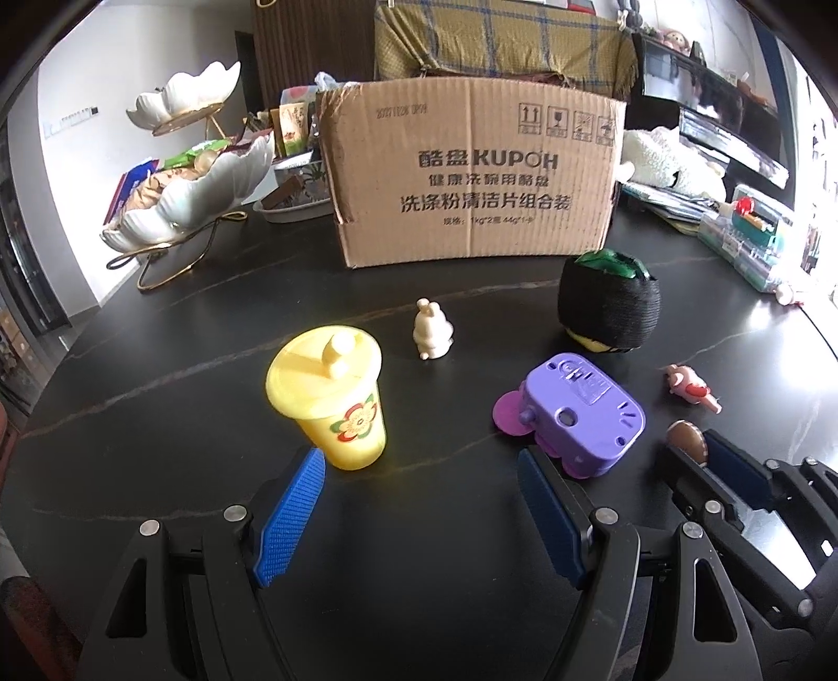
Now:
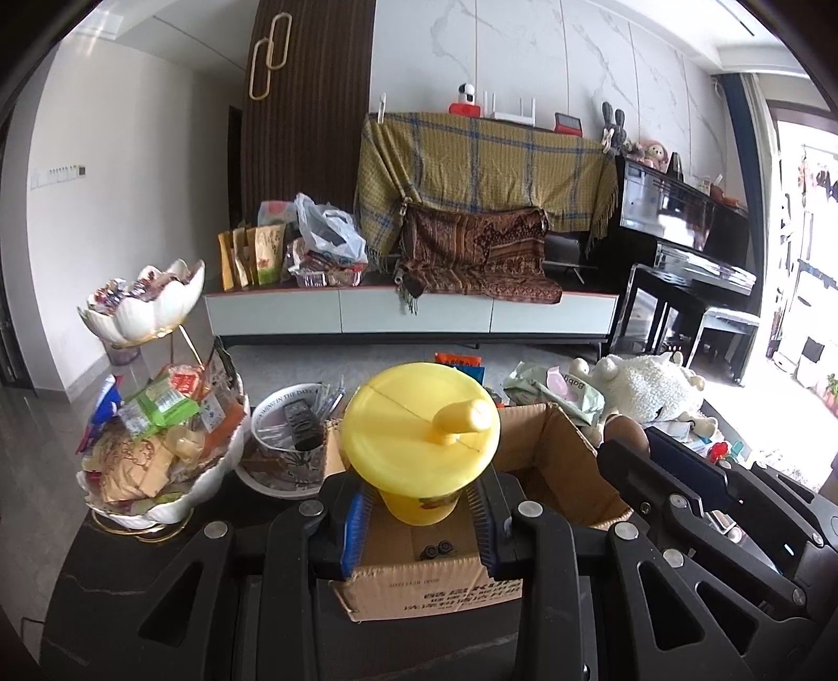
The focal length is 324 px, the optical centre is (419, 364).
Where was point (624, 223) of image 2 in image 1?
[646, 92]
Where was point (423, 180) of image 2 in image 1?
[440, 50]
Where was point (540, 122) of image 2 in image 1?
[552, 3]
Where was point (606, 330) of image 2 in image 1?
hidden
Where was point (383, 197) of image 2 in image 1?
[403, 67]
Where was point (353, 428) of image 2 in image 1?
moved
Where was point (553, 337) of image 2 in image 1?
hidden
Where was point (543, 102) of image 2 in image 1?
out of view
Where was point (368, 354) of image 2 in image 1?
hidden
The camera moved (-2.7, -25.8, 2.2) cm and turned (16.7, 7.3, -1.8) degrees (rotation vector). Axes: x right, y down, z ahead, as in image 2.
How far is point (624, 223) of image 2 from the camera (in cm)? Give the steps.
Same point in image 1: (646, 92)
Lens distortion: too large to triangulate
Depth by eye ≈ 128.4 cm
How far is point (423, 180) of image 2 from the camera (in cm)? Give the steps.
Same point in image 1: (440, 50)
Lens distortion: too large to triangulate
Depth by eye ≈ 126.1 cm
